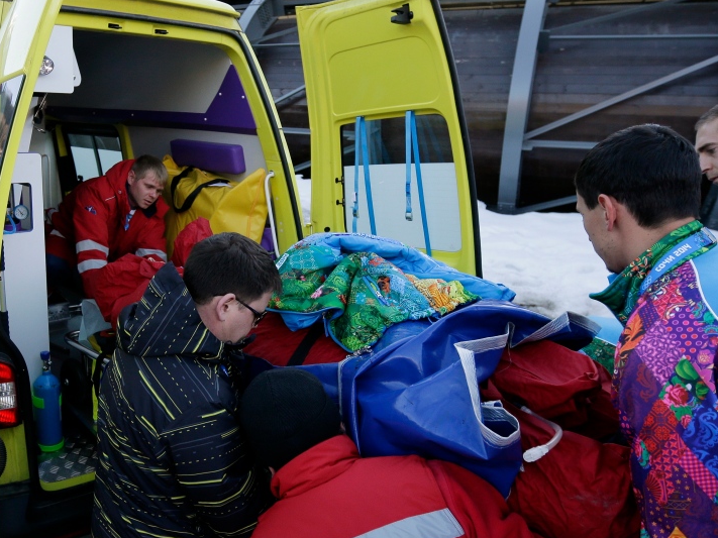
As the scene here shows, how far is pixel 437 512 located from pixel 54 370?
2.56 m

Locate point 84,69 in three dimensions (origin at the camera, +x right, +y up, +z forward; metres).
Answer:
(-2.04, 1.48, 4.76)

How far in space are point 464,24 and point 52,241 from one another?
6.27 m

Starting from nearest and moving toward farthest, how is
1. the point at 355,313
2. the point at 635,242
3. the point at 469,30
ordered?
the point at 635,242, the point at 355,313, the point at 469,30

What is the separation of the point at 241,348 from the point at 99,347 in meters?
1.21

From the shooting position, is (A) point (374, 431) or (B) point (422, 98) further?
(B) point (422, 98)

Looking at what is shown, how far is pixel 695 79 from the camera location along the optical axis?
736 centimetres

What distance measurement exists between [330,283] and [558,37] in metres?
6.88

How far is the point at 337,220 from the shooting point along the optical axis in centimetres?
419

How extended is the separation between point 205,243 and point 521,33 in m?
7.07

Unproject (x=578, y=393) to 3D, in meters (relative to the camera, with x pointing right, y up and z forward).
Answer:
(0.57, -0.32, 1.64)

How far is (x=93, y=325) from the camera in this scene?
3.10 metres

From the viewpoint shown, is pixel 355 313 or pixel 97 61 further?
pixel 97 61

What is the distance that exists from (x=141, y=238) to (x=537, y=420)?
3.19 m

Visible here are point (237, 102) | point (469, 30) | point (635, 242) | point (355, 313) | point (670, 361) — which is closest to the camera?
point (670, 361)

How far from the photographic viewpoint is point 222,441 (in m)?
1.71

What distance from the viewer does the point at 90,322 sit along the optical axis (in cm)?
312

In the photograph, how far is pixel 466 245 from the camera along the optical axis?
3641 mm

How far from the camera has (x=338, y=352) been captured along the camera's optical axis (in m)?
2.07

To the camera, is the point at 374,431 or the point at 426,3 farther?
the point at 426,3

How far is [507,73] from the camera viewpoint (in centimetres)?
804

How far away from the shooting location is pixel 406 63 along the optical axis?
352cm

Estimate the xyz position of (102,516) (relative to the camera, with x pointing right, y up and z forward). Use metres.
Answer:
(-0.77, -0.74, 1.91)
